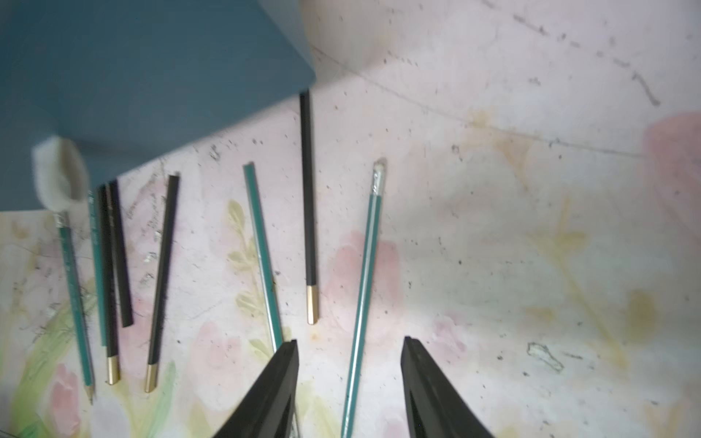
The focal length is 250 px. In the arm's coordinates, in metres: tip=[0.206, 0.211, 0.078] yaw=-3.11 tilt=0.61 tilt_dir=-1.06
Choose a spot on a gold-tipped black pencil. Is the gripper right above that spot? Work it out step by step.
Gold-tipped black pencil: pixel (308, 197)
Spot straight below the gripper: (380, 306)
Offset right in the image ≈ -0.049 m
Offset up in the image ≈ 0.067 m
Image right, in the arm's axes = (cos(yaw), sin(yaw)) = (cos(-3.11), sin(-3.11)) = (-1.000, -0.032)
Image up, in the arm's axes = (-sin(yaw), cos(yaw)) = (0.032, -1.000)
Move = offset right × image right + offset up × image up = -0.049 × (-1.000, -0.032) + 0.067 × (0.032, -1.000) = (0.051, -0.065) m
New position = tip + move = (0.206, 0.211) + (0.051, -0.065) = (0.257, 0.146) m
Distance to move = √(0.051² + (-0.065)²) = 0.083 m
Lined up (within 0.02 m)? 0.083 ≥ 0.02, so no
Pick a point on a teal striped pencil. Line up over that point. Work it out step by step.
Teal striped pencil: pixel (365, 273)
Spot straight below the gripper: (380, 306)
Offset right in the image ≈ -0.009 m
Offset up in the image ≈ 0.020 m
Image right, in the arm's axes = (cos(yaw), sin(yaw)) = (cos(-3.11), sin(-3.11)) = (-1.000, -0.032)
Image up, in the arm's axes = (-sin(yaw), cos(yaw)) = (0.032, -1.000)
Move = offset right × image right + offset up × image up = -0.009 × (-1.000, -0.032) + 0.020 × (0.032, -1.000) = (0.010, -0.020) m
New position = tip + move = (0.206, 0.211) + (0.010, -0.020) = (0.216, 0.191) m
Distance to move = √(0.010² + (-0.020)²) = 0.022 m
Lined up before the move (within 0.02 m)? 0.022 ≥ 0.02, so no
